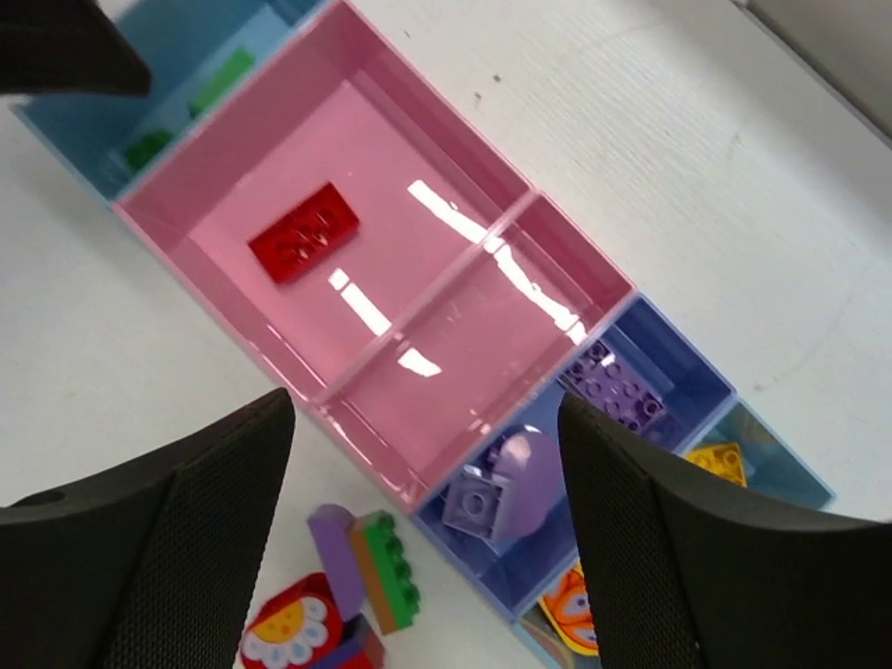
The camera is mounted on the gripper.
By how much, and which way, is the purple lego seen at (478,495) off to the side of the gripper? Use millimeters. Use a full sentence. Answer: The left-right offset of the purple lego seen at (478,495) with respect to the end effector is 24 mm to the right.
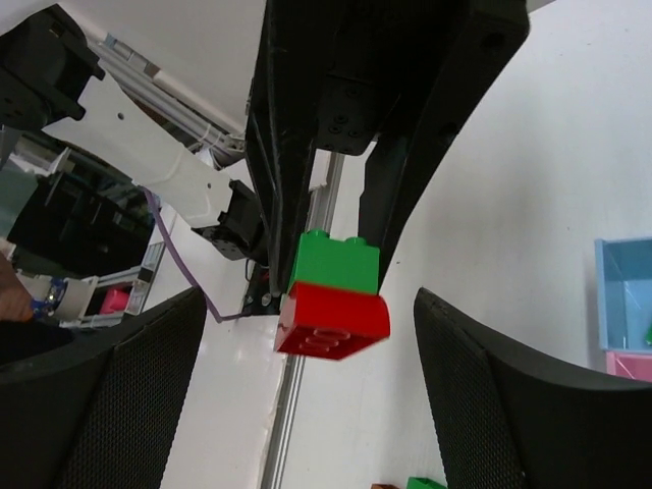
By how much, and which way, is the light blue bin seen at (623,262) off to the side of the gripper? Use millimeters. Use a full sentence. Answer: The left-right offset of the light blue bin seen at (623,262) with respect to the end effector is 217 mm to the right.
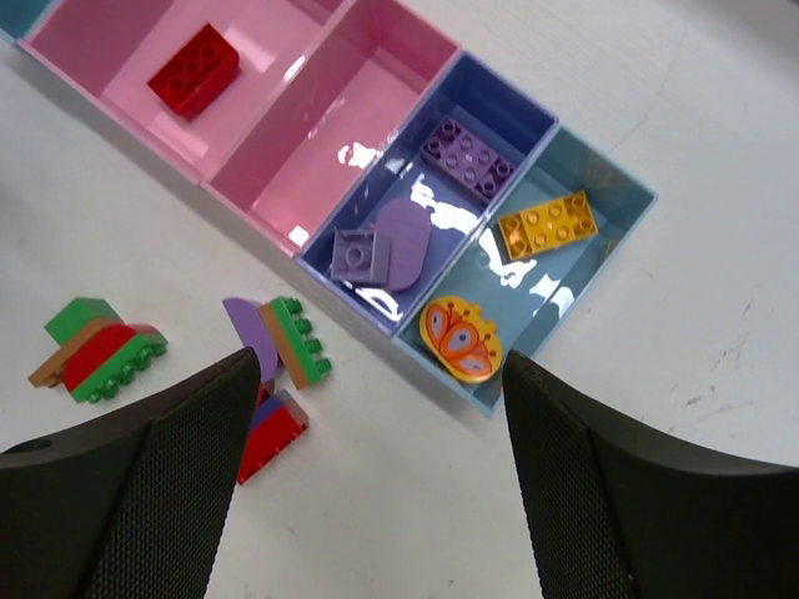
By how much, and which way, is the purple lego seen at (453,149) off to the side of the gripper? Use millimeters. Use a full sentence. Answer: The left-right offset of the purple lego seen at (453,149) with respect to the end effector is 43 mm to the right.
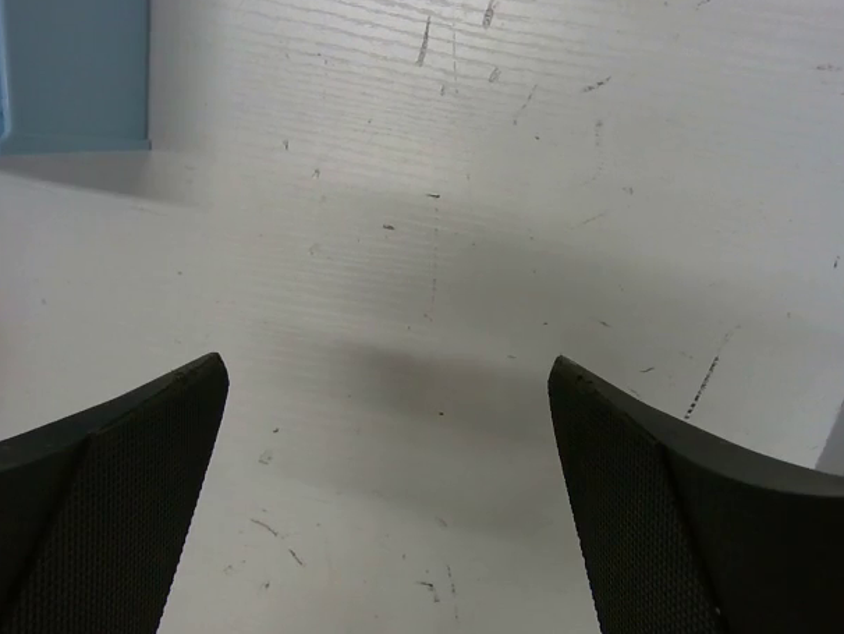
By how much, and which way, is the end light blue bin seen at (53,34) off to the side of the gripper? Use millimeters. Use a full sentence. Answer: The left-right offset of the end light blue bin seen at (53,34) with respect to the end effector is 102 mm to the left.
